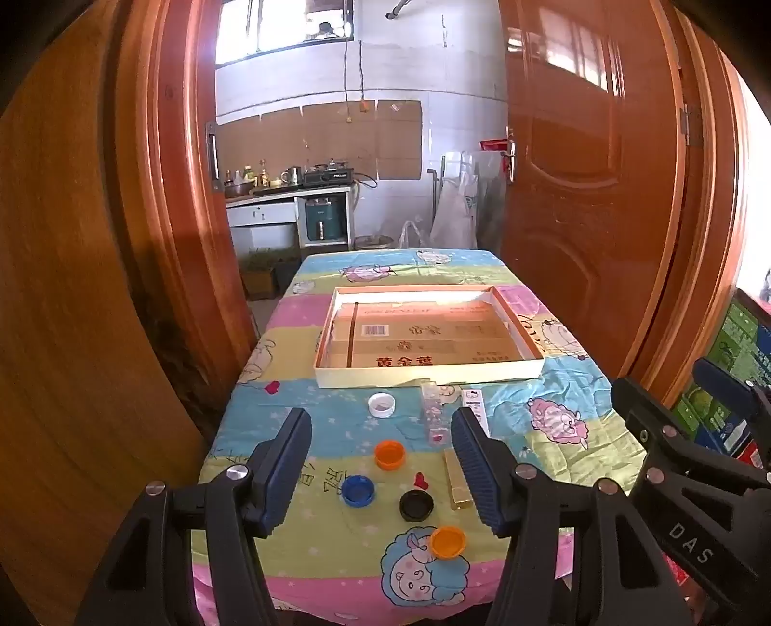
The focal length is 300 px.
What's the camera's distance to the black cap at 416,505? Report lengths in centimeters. 23.2 cm
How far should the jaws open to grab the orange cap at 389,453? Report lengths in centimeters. 3.0 cm
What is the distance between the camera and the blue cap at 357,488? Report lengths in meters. 0.249 m
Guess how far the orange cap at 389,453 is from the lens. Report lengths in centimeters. 28.2 cm
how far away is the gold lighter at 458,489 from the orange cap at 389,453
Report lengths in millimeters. 79 mm
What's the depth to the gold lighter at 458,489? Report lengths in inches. 9.5 in
